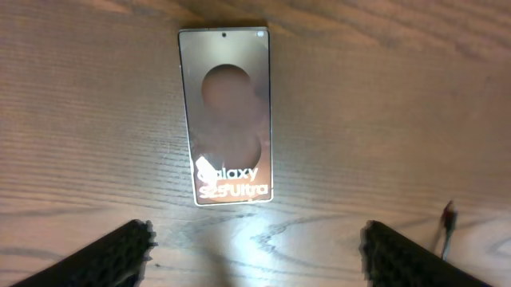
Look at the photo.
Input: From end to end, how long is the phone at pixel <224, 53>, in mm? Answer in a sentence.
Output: The estimate for the length of the phone at pixel <224, 53> is 161 millimeters.
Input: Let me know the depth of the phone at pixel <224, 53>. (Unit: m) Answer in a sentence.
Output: In this image, the depth of the phone at pixel <224, 53> is roughly 0.220 meters.
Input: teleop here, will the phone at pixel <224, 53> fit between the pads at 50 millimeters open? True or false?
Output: false
